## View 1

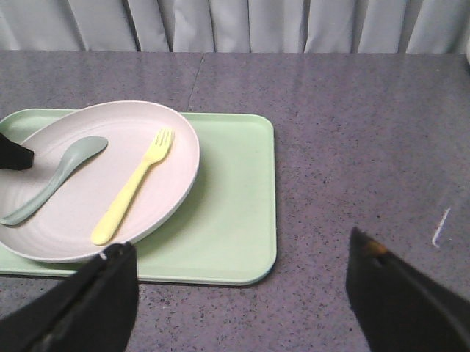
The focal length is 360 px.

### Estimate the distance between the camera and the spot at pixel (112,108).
about 48.0 cm

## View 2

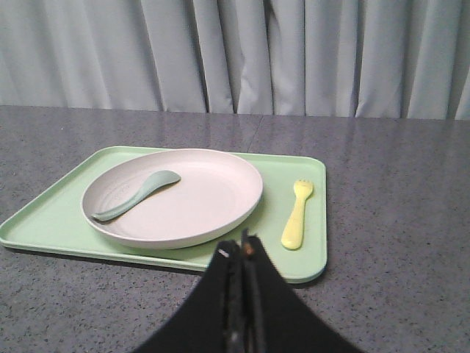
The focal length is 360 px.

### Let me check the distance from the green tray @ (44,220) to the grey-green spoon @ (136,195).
about 11.6 cm

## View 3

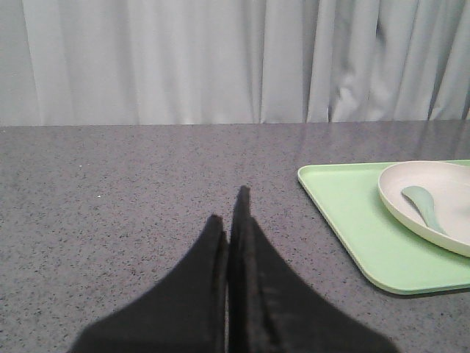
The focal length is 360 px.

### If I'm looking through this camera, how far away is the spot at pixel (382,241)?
about 43.0 cm

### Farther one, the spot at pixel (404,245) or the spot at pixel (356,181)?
the spot at pixel (356,181)

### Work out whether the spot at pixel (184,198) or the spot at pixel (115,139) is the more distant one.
the spot at pixel (115,139)

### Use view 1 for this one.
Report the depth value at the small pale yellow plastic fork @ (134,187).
about 41.1 cm

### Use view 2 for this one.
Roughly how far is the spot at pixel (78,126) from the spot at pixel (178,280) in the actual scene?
about 53.8 cm

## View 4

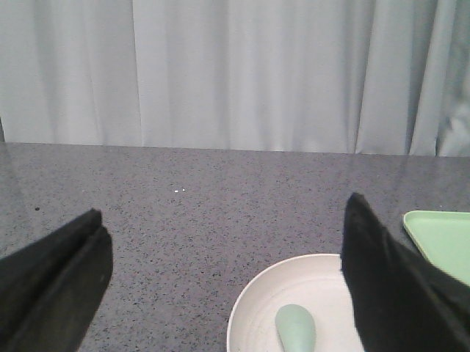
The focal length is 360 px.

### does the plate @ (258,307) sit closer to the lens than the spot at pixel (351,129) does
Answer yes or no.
yes

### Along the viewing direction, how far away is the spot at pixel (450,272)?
about 42.4 cm

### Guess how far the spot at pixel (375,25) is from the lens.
about 65.0 cm

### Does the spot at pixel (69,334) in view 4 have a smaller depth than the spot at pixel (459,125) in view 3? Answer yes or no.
yes

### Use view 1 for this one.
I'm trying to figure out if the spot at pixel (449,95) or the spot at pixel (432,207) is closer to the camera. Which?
the spot at pixel (432,207)

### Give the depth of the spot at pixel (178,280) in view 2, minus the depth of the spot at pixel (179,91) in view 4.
-36.3 cm

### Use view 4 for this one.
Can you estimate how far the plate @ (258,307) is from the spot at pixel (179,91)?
about 48.0 cm

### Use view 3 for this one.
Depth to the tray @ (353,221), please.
about 46.4 cm

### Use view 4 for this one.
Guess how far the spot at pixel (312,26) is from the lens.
about 66.9 cm

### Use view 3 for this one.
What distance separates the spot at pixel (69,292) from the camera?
about 34.3 cm

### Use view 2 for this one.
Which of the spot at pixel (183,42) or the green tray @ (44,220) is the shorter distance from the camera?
the green tray @ (44,220)

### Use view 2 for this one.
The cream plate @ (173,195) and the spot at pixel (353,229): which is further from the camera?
the cream plate @ (173,195)

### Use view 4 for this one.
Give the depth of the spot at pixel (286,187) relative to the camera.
about 61.8 cm

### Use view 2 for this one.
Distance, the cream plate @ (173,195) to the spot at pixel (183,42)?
about 41.8 cm

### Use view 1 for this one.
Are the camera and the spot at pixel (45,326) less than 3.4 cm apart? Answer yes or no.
no

